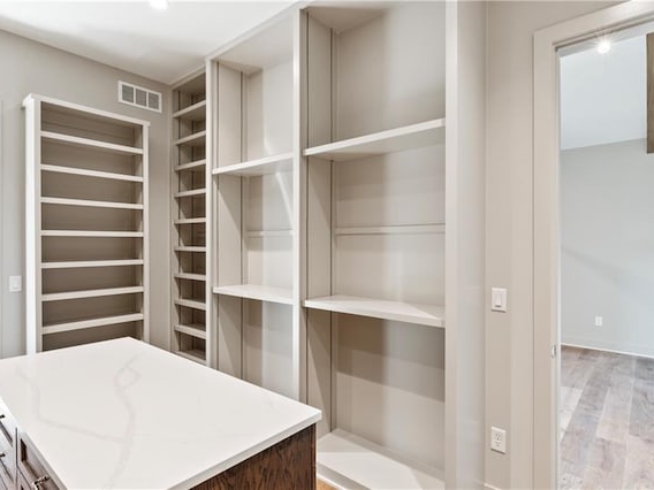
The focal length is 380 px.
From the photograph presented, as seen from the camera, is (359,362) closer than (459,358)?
No

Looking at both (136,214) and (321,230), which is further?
(136,214)

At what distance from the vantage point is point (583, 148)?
5410mm

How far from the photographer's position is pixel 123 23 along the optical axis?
246 centimetres

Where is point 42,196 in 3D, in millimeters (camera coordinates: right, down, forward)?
(-2003, -344, 2683)

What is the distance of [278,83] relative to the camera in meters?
2.85

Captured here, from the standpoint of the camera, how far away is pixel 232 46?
268 centimetres

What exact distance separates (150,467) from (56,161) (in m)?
2.75

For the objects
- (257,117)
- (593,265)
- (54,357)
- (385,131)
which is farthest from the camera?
(593,265)

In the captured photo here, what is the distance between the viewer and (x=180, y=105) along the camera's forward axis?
3492 millimetres

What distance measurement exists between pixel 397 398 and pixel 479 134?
151 centimetres

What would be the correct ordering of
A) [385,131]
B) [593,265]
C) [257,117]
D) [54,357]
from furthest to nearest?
[593,265] > [257,117] > [385,131] > [54,357]

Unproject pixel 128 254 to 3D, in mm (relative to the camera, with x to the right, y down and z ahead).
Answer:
(-1641, 81, 3157)

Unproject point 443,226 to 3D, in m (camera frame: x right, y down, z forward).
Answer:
(0.61, -0.10, 2.01)

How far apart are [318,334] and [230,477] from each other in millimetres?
1454

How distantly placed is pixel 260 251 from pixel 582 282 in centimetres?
484

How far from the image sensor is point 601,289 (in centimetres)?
527

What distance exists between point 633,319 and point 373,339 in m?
4.65

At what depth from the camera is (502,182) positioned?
6.18 ft

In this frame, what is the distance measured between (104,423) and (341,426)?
174cm

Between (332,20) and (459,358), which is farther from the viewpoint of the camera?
(332,20)

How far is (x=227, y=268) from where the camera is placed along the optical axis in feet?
9.53

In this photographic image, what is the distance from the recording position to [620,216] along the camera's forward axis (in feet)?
16.9
